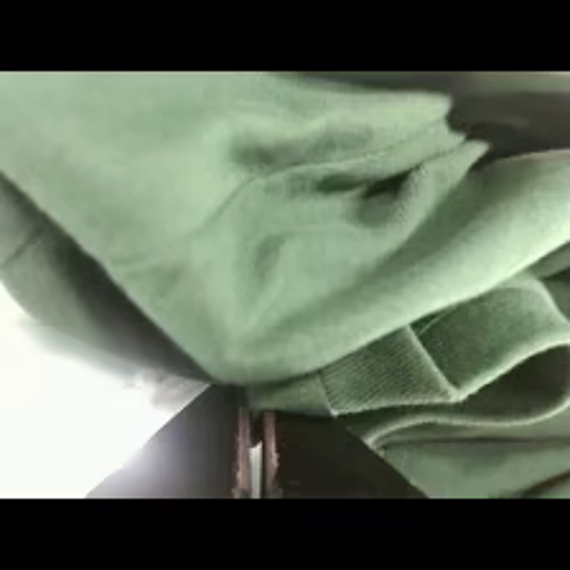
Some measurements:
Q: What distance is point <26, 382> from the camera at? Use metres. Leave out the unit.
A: 0.134
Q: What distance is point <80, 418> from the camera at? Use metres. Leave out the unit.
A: 0.146
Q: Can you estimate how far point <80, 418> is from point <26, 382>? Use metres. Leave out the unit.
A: 0.017
